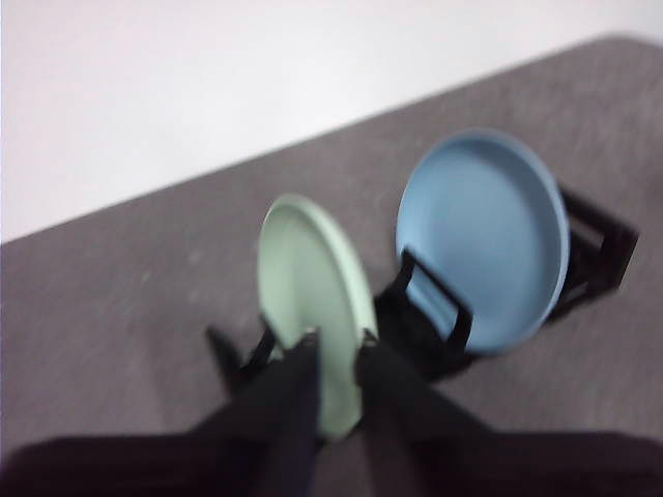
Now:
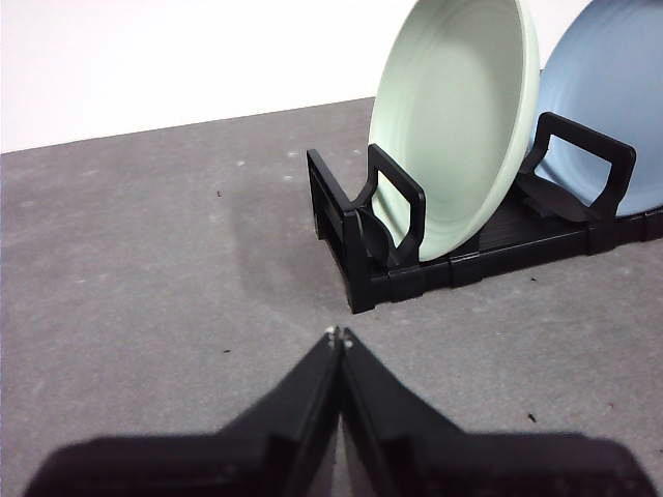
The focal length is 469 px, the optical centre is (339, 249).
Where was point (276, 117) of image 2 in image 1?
[173, 197]
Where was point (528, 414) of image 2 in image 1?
out of view
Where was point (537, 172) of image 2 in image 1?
[407, 294]
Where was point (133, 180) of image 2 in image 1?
[42, 317]
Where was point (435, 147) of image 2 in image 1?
[314, 317]
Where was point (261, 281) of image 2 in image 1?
hidden
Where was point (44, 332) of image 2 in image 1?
out of view
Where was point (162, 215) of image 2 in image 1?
[79, 370]
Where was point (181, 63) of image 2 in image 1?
[63, 161]
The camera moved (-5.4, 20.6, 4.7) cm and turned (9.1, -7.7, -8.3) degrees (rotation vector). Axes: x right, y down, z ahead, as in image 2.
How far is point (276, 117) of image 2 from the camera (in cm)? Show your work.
Same point in image 1: (173, 197)
Lens distortion: small
Corrected for the turn = (173, 197) rotated by (-9.1, 7.7, 8.3) degrees = (246, 254)
Shift in y = 254 - 117 = 137 px
Pixels from centre = 254 - 249 = 5 px
Depth = (focal length * move down - pixels from centre * move ahead) / shift = (469 * 20.6 - 5 * 4.7) / 137 = (9661.4 - 23.5) / 137 = 9637.9 / 137 = 70.3 cm
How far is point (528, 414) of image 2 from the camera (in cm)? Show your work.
Same point in image 1: out of view, so can't triangulate
Depth ≈ 24.7 cm
